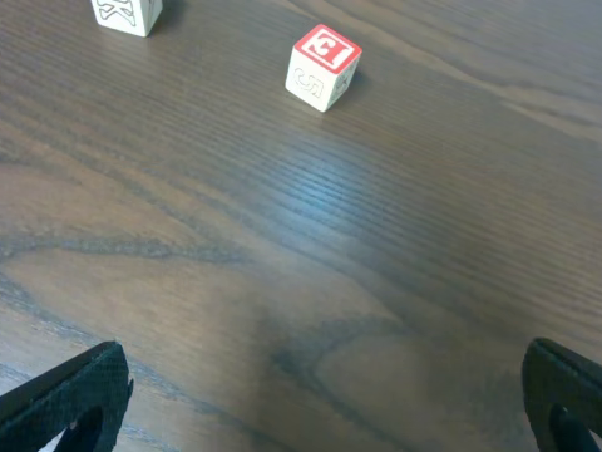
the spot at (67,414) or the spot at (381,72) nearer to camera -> the spot at (67,414)
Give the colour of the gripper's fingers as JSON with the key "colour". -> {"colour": "black"}
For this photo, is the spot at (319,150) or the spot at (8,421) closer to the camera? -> the spot at (8,421)
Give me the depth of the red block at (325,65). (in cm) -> roughly 21.7cm
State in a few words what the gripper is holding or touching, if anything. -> Nothing
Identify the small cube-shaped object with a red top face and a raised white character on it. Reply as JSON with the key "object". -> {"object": "toy letter block"}
